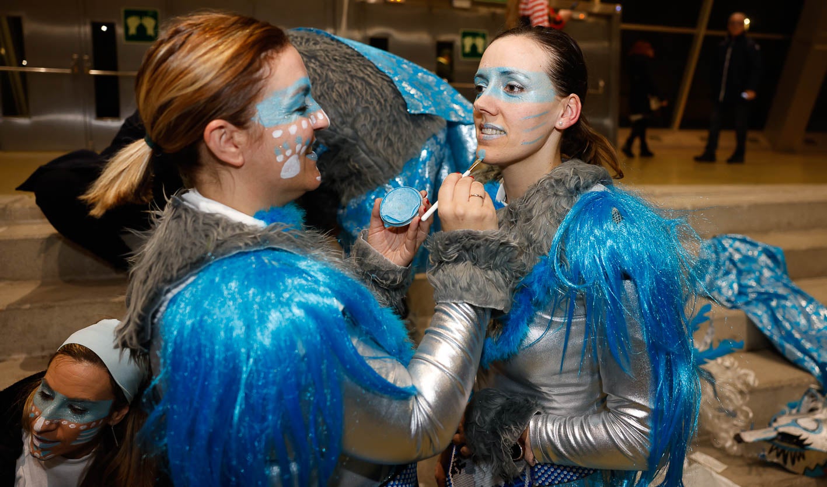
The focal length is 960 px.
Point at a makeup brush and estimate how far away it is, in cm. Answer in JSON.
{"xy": [436, 203], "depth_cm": 150.3}
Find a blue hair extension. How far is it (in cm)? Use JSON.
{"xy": [660, 306], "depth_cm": 144.3}
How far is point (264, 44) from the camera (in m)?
1.322
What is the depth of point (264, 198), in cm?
138.2
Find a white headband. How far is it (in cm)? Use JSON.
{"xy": [110, 354], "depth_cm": 169.9}
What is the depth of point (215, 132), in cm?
130.8
